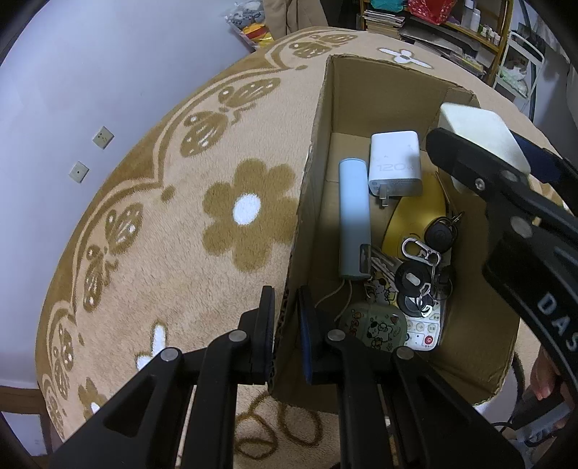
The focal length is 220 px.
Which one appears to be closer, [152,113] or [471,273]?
[471,273]

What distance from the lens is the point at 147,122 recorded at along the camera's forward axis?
0.849m

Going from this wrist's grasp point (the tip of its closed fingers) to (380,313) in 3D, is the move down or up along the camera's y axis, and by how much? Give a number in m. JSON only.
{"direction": "down", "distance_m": 0.023}

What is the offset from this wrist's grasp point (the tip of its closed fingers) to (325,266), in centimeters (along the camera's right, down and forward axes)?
(3.5, -0.8, 6.3)

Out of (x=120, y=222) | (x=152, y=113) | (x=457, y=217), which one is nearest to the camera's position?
(x=457, y=217)

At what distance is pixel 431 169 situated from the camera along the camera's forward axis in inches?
8.06

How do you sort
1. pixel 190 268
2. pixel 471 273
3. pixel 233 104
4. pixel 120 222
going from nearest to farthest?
pixel 471 273 → pixel 190 268 → pixel 120 222 → pixel 233 104

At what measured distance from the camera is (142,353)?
195 millimetres

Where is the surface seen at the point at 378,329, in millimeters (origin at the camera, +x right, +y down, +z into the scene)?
(67, 68, 142)

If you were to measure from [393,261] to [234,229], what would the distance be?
0.506 feet

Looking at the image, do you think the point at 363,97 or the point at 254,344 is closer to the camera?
the point at 254,344

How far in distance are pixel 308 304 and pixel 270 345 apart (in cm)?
2.8

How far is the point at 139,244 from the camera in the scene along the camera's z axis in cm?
24.2

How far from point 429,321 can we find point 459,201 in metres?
0.115

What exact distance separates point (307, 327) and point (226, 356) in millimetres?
33

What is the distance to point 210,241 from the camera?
0.224 meters

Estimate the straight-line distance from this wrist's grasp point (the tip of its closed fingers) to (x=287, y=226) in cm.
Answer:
9.4

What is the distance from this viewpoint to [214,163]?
261 millimetres

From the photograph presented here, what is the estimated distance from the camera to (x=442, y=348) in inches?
5.59

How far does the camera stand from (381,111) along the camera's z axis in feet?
0.608

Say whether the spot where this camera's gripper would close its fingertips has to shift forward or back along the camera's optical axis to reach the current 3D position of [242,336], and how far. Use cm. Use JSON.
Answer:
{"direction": "back", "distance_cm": 5.6}

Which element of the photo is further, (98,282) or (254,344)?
(98,282)

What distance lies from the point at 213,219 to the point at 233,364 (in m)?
0.188

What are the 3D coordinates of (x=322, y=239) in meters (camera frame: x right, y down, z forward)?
(0.033, 0.003, 0.201)

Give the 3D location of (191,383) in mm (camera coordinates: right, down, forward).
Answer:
(-33, 52, 61)

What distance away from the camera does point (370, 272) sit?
170 mm

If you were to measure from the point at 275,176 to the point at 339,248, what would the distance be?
104 millimetres
